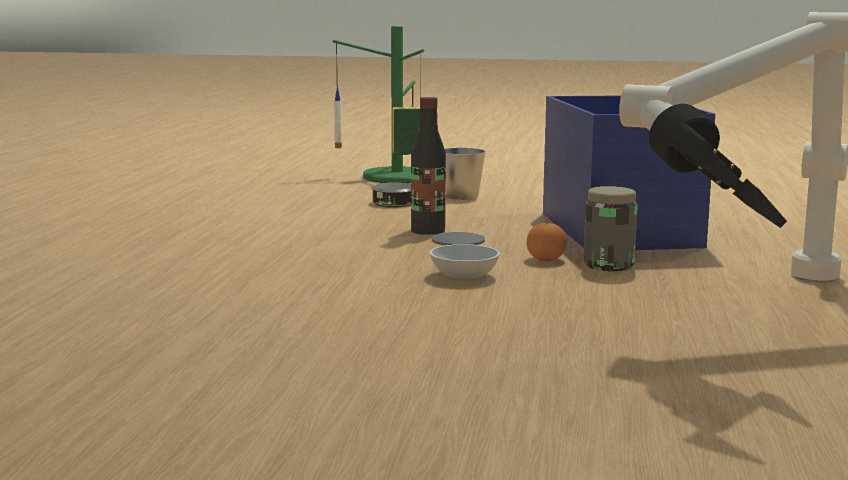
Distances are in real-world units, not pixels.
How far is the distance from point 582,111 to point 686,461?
882mm

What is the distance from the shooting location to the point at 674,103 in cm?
135.3

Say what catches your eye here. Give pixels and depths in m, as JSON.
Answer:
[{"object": "can", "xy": [392, 195], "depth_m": 2.087}, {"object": "bottle", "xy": [428, 173], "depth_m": 1.846}]

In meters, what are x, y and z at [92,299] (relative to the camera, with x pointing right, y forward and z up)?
(-0.450, 1.479, -0.081)

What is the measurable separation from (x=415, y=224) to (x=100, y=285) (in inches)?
22.03

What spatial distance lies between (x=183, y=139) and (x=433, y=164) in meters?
1.34

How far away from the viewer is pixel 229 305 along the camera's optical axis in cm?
145.4

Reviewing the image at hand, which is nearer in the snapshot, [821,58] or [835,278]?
[821,58]

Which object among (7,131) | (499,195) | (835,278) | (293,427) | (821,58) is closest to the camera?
(293,427)

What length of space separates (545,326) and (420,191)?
54.5cm

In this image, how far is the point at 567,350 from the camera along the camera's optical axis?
1.28 m

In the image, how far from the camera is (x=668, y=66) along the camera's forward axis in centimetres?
576.6

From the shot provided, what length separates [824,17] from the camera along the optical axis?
1.45 meters

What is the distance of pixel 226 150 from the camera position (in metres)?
2.80

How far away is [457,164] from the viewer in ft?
7.05

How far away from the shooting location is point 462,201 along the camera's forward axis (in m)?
2.16

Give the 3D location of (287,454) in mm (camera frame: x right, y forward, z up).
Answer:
(-125, 995, -196)

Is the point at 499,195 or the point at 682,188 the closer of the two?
the point at 682,188
